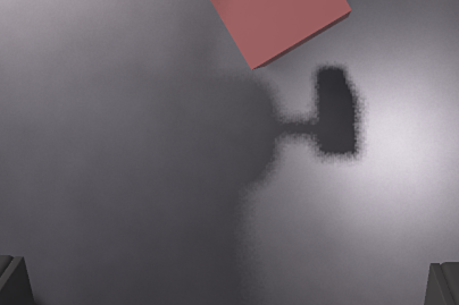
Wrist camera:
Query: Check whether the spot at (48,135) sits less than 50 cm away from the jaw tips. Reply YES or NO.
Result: YES
